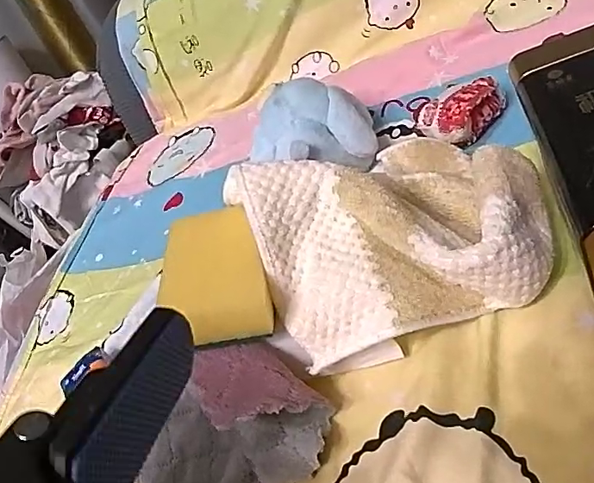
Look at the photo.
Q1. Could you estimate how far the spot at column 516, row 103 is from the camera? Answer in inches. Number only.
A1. 14.4

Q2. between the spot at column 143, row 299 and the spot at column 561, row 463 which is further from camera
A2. spot at column 143, row 299

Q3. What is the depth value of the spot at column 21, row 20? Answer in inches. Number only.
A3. 44.4

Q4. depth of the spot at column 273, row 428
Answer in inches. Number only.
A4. 10.3

